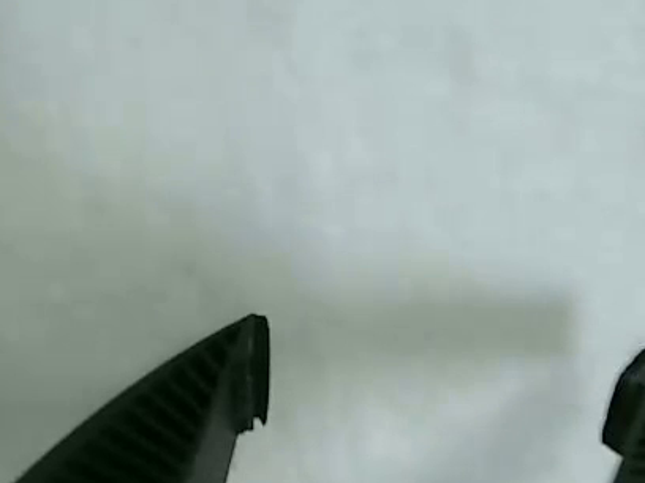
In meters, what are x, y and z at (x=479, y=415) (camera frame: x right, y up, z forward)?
(0.030, -0.034, 0.140)

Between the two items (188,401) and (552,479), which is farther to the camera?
(552,479)

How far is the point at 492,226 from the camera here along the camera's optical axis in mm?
132

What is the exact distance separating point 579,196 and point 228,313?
6.7cm

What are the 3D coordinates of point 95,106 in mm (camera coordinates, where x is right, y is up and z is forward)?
(-40, 24, 123)

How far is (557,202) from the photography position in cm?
13.2

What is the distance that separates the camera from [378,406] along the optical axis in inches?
5.46

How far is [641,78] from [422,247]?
1.86 inches

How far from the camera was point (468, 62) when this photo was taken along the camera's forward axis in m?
0.13

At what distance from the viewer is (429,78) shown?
0.413 feet

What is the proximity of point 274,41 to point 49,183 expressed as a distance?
4.7 centimetres

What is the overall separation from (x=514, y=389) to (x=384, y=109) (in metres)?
0.06

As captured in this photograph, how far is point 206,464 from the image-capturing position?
0.10 metres

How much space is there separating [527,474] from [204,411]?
72 millimetres

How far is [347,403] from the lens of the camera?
5.44 inches

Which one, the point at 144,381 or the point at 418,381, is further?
the point at 418,381

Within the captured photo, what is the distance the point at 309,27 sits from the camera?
0.12m

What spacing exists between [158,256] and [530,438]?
0.261 feet

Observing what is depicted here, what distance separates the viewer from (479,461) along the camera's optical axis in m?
0.14

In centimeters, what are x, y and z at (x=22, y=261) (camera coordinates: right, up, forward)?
(-5.5, -0.4, 12.9)
